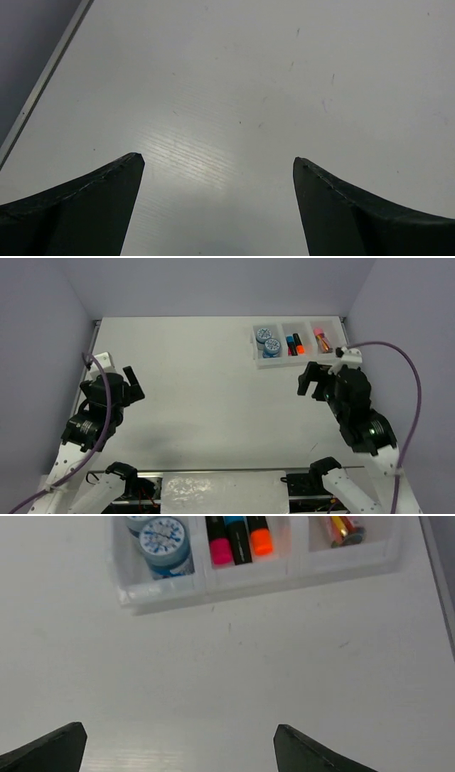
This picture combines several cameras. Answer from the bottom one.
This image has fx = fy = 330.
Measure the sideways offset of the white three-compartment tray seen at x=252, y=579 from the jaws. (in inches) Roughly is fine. Something like 3 in right.
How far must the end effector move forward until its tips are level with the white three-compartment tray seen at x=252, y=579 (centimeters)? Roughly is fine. It's 31 cm.
